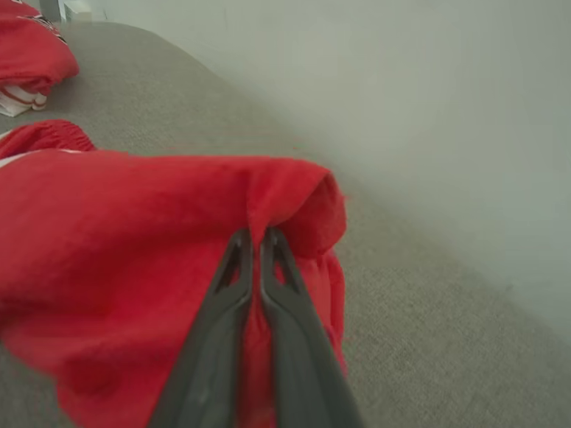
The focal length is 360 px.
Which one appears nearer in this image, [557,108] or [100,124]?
[100,124]

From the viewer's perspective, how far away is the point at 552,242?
34.0 cm

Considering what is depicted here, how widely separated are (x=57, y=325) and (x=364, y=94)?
38.5 centimetres

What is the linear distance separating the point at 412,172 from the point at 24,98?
0.37 metres

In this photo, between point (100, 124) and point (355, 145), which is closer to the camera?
point (100, 124)

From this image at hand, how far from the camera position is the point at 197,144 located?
0.913ft

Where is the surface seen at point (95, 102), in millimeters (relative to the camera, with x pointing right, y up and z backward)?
(-154, 91, -284)

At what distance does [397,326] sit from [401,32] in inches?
11.69

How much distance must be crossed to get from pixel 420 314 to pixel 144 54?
1.238ft

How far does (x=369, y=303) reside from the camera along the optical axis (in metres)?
0.21

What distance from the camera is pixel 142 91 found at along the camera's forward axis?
0.32 meters

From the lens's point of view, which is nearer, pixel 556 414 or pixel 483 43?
pixel 556 414

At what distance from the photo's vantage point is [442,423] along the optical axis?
0.17 m

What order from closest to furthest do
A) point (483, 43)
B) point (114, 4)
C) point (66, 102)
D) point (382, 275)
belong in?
point (382, 275) < point (66, 102) < point (483, 43) < point (114, 4)

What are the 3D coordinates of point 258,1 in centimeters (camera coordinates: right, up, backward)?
(-3.6, 28.6, -47.4)

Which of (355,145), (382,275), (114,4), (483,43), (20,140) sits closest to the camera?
(20,140)

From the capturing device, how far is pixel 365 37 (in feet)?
1.29

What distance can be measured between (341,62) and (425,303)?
30.4cm

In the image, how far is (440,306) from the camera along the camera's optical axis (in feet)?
0.76

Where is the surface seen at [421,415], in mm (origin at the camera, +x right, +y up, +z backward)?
(63, -93, -173)

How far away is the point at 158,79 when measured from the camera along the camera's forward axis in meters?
0.35

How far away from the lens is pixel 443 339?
0.21 meters

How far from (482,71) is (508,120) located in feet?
0.16
